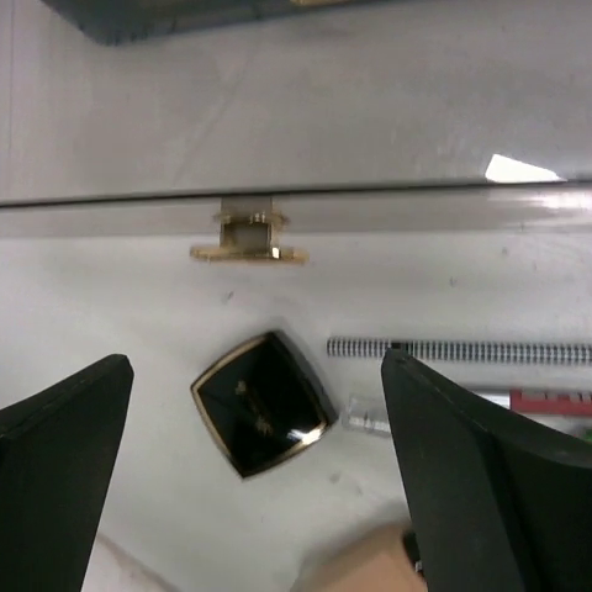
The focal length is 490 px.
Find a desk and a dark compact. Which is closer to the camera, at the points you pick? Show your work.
Desk: pixel (25, 310), depth ≈ 35.0 cm
Dark compact: pixel (257, 403), depth ≈ 26.7 cm
Comparison: 26.7 < 35.0
Closer: dark compact
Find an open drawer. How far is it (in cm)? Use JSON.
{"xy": [431, 210], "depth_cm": 25.7}
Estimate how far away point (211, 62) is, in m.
0.30
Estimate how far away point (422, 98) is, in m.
0.26
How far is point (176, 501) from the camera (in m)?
0.30
